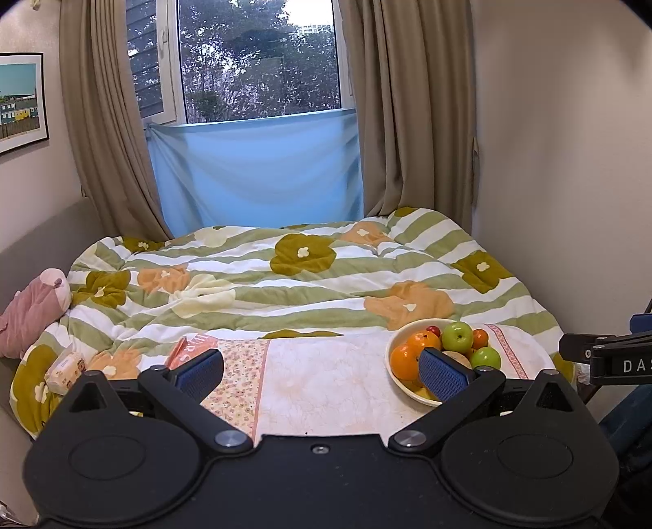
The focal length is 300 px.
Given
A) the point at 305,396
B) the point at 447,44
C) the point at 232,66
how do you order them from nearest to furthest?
the point at 305,396 < the point at 447,44 < the point at 232,66

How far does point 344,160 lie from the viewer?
1.556 meters

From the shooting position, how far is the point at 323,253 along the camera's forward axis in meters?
1.124

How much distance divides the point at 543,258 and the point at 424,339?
0.923m

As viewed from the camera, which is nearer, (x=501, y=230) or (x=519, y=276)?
(x=519, y=276)

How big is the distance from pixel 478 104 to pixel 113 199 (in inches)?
78.39

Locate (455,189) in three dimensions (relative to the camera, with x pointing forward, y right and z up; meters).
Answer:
(1.489, 0.726, 0.502)

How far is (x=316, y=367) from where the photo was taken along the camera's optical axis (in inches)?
20.15

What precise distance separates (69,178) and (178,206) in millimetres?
704

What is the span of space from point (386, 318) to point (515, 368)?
1.501 feet

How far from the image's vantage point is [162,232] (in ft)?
4.950

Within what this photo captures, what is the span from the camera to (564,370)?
0.625m

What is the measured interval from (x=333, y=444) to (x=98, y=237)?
5.853 ft

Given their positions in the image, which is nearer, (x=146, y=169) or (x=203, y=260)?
(x=203, y=260)

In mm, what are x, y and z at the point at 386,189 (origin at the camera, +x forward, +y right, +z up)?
(1360, 302, 433)

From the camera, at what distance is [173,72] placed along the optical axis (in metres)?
1.209

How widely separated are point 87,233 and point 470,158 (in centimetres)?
202.9

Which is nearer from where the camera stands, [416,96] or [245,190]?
[416,96]

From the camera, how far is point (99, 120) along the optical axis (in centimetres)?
109.0

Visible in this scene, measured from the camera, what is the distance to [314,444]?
0.199 ft

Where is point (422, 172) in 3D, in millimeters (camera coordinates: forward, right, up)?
(1345, 487, 527)

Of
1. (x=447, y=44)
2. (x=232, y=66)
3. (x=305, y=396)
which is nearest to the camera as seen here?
(x=305, y=396)

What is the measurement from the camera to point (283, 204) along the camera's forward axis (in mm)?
1627
